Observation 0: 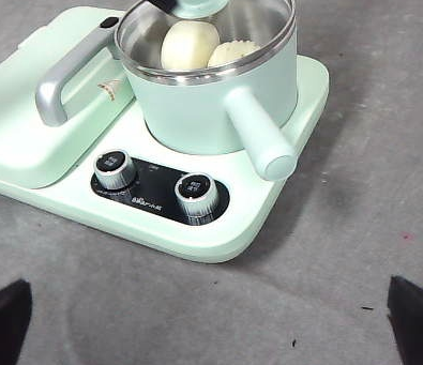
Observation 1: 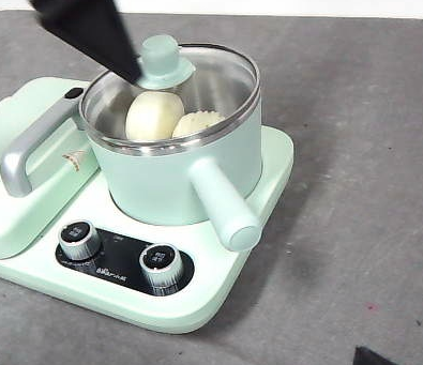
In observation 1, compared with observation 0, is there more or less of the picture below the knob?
less

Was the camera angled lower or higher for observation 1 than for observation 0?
higher

